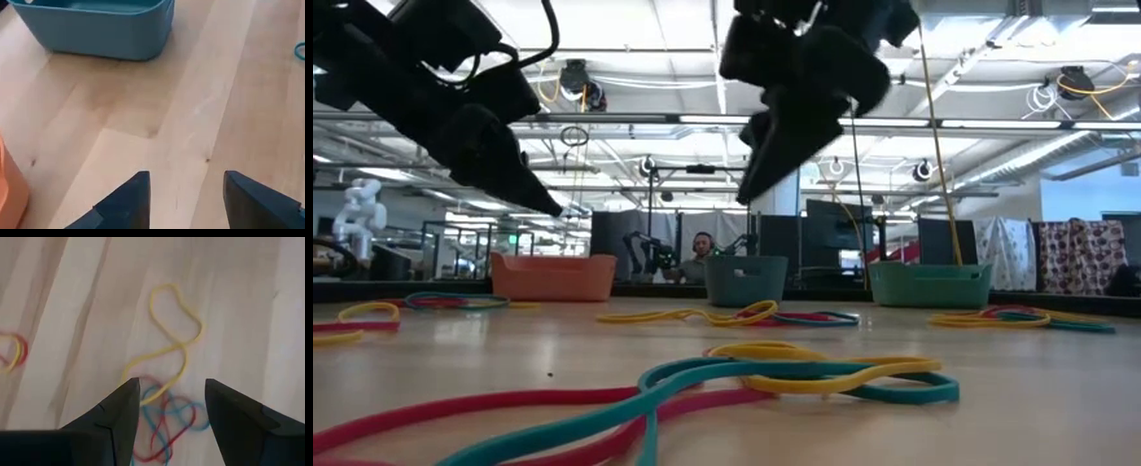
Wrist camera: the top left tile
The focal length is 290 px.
In the tool frame, the up-or-down offset from the tool line to the blue basket near [96, 14] is 2.8 in up.
With the gripper as reference, the blue basket near [96, 14] sits to the left.
Looking down the gripper's axis, the fingertips are behind the blue basket near [96, 14] by 6.5 in.
